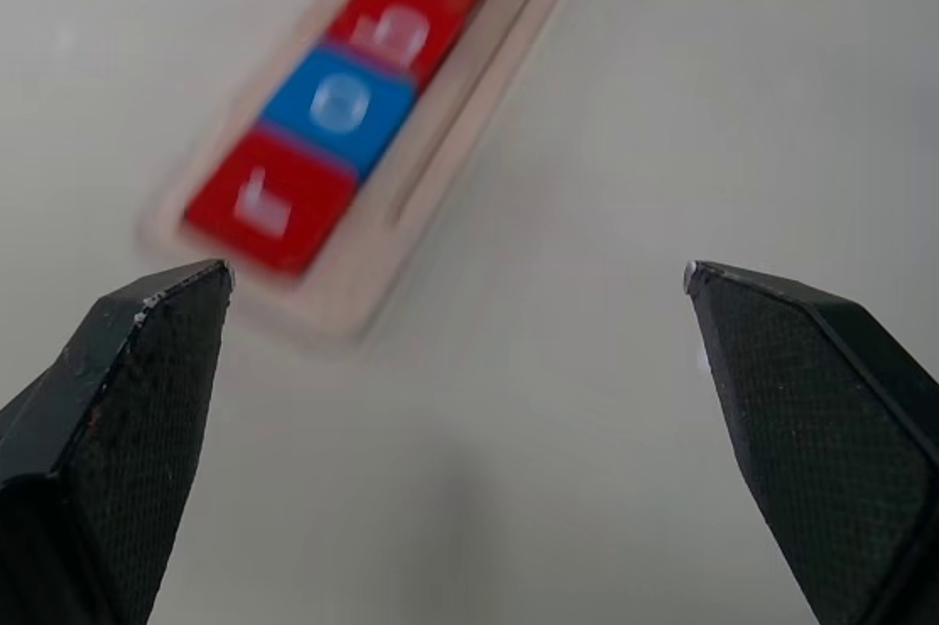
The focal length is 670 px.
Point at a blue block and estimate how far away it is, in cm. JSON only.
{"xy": [345, 107], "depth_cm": 17.1}
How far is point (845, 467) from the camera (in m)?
0.07
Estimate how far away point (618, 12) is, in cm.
20.9
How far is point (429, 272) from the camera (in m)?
0.16
